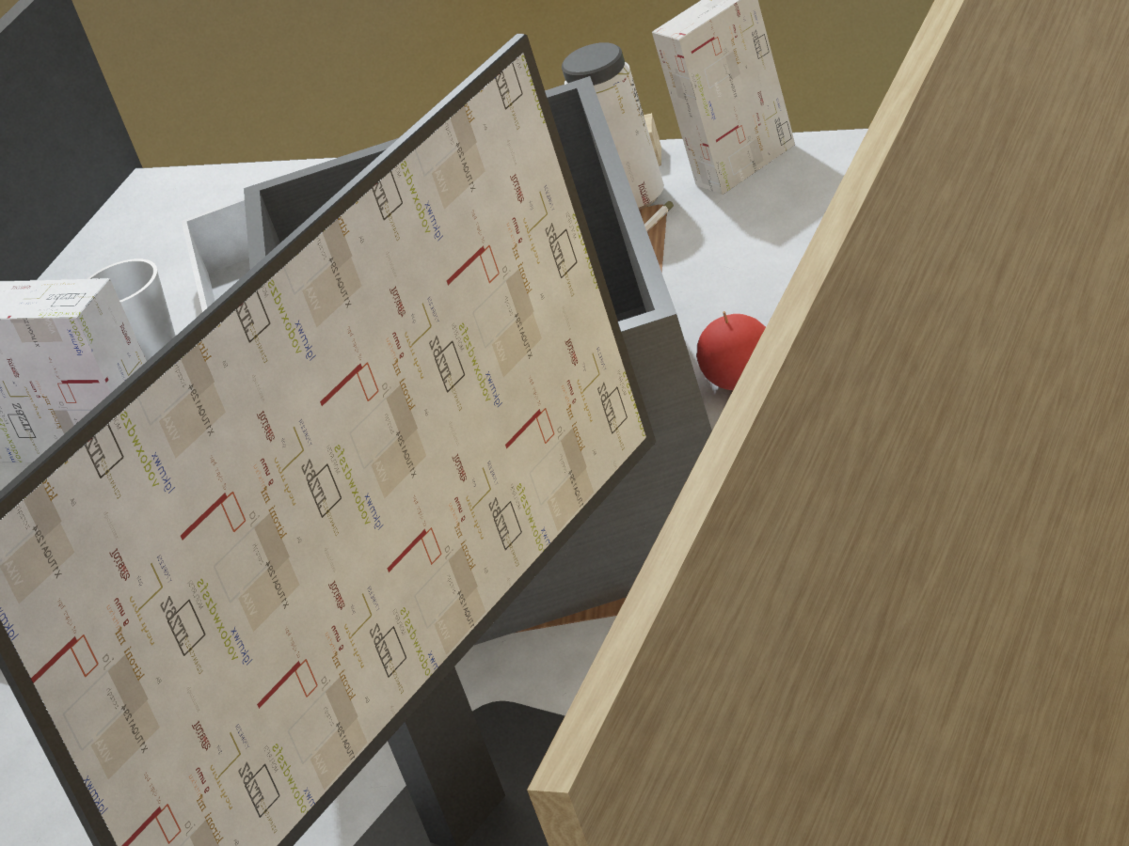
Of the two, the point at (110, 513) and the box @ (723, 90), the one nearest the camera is the point at (110, 513).
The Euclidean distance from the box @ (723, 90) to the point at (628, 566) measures 0.59m.
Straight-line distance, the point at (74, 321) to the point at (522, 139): 0.65m.
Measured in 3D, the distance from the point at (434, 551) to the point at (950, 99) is 0.43m.
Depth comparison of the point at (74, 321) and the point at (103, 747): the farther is the point at (74, 321).
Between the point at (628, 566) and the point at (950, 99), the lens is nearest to the point at (950, 99).
